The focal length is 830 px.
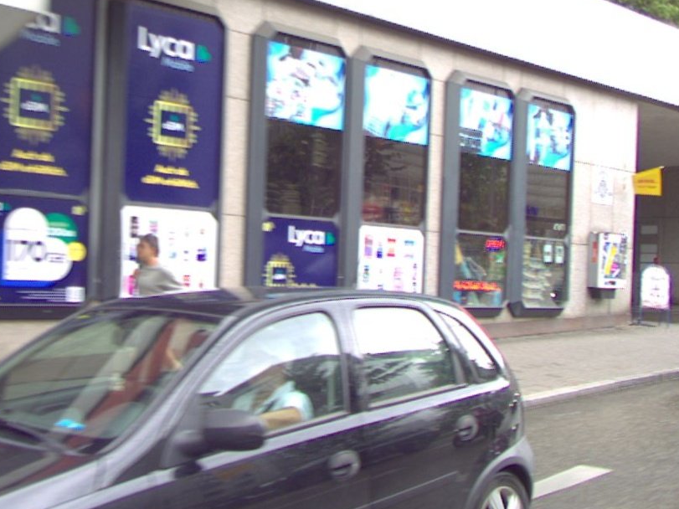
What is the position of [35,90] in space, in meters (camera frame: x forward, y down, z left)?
(8.80, -1.76, 3.35)

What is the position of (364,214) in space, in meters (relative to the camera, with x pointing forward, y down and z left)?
(12.55, -0.56, -0.33)

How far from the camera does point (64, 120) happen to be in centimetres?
904

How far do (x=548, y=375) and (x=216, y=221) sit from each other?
15.3 feet

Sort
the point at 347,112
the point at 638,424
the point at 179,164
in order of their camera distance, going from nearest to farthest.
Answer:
the point at 638,424 → the point at 179,164 → the point at 347,112

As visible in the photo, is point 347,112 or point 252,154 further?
point 347,112

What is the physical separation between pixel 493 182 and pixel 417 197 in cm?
220

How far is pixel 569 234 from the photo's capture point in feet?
53.3

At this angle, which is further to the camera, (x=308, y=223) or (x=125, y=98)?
(x=308, y=223)

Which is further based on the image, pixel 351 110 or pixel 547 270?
pixel 547 270

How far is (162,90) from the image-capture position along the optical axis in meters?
9.96

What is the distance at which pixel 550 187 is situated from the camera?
55.1 ft

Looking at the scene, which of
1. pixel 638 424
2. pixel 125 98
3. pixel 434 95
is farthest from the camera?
pixel 434 95

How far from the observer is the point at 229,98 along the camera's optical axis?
35.8 feet

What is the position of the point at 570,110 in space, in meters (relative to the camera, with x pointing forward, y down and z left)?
(16.28, -2.52, -4.08)

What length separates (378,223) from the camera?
12.8 meters

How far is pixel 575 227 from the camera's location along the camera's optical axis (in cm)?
1639

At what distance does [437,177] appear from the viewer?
13912 mm

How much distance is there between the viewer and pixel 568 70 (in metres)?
16.4

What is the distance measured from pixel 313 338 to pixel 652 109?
1818 centimetres

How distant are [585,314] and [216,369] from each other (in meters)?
13.6

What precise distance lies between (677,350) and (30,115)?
430 inches

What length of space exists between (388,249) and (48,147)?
5701 mm
